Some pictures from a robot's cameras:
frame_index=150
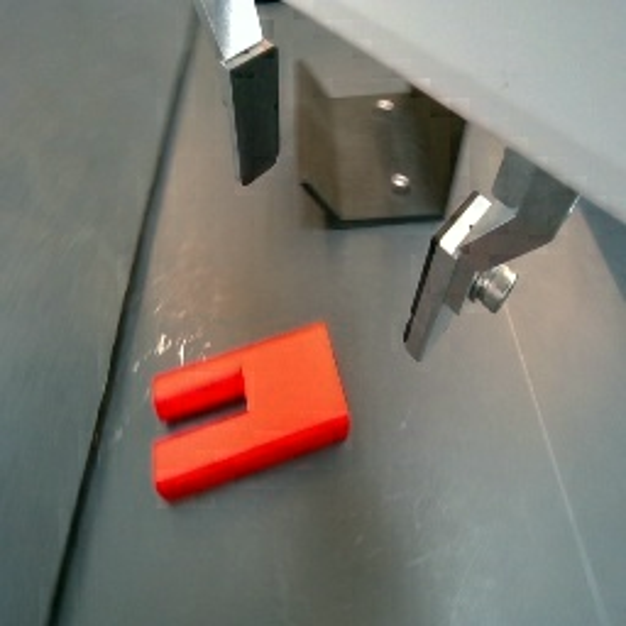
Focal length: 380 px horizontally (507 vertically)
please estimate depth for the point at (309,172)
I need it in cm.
about 26.1 cm
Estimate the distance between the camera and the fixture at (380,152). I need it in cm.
about 30.8 cm
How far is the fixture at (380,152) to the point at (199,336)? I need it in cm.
about 17.9 cm
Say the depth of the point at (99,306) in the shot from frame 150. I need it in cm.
about 23.6 cm
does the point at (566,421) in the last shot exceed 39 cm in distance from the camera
no
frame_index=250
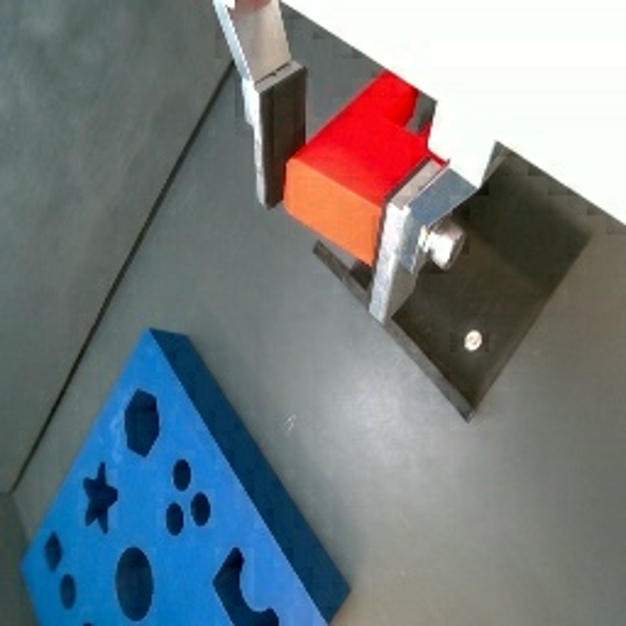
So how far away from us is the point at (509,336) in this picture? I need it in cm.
about 25.5 cm
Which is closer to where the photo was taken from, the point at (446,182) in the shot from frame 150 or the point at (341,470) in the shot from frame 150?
the point at (341,470) in the shot from frame 150
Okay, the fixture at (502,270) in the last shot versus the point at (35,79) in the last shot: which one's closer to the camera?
the fixture at (502,270) in the last shot
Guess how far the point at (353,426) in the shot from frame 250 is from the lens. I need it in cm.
about 30.1 cm
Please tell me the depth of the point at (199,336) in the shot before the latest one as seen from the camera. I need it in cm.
about 24.8 cm
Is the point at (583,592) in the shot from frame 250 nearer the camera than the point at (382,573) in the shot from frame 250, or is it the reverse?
the point at (583,592) in the shot from frame 250
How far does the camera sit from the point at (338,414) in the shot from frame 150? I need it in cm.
about 19.8 cm
